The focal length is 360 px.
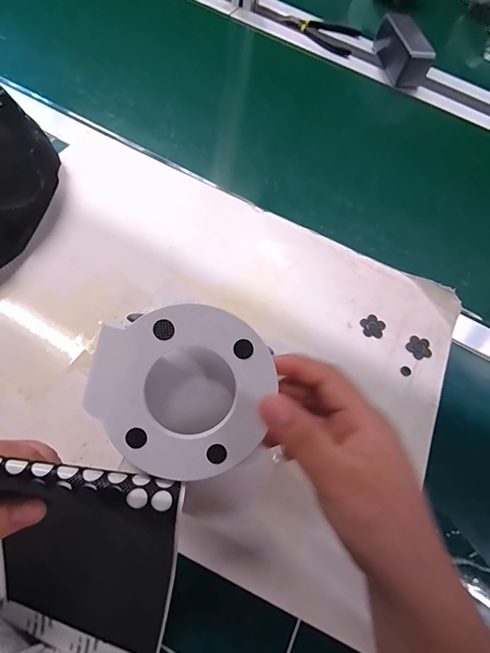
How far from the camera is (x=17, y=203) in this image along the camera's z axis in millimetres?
360

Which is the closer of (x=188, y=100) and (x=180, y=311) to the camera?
(x=180, y=311)

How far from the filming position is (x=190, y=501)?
0.283 metres

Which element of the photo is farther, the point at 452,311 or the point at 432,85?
the point at 432,85

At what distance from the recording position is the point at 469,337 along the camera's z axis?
39.7 centimetres

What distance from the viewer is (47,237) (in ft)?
1.208

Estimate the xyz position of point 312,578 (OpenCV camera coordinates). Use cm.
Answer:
(5.0, 18.7, 26.8)

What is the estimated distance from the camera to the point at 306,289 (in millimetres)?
393

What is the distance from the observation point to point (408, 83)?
620 mm

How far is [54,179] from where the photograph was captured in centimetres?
38.9

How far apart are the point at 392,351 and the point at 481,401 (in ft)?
0.356

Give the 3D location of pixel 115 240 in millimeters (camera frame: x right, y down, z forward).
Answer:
(-140, -93, 389)

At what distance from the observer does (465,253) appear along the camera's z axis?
465 millimetres

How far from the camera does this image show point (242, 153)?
918 mm

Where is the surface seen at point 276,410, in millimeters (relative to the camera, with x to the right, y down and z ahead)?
(15, 40, 173)

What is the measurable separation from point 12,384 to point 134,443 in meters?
0.178

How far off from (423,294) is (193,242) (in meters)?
0.265

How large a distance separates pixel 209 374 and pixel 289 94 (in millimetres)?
814

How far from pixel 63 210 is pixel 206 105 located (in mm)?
674

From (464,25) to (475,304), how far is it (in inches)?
36.33

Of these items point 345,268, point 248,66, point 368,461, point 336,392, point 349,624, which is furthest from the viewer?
point 248,66

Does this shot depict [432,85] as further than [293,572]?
Yes

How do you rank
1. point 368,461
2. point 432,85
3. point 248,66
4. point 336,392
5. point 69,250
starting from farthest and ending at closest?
point 248,66 > point 432,85 > point 69,250 > point 336,392 > point 368,461
